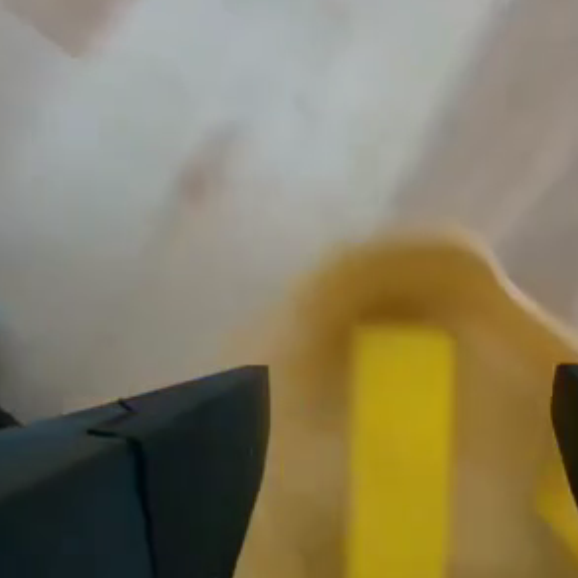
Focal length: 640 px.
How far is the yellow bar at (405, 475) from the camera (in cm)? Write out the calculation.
Physical span ≈ 2.6 cm
Edge pixels: (350, 473), (453, 477)
Span in pixels = √((453 - 350)² + (477 - 473)²) = 103 px
Distance = focal length × physical span / span in pixels = 640 × 2.6 / 103 = 16.2 cm
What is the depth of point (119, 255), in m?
0.190
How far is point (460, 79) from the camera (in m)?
0.180
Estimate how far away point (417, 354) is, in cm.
16.5
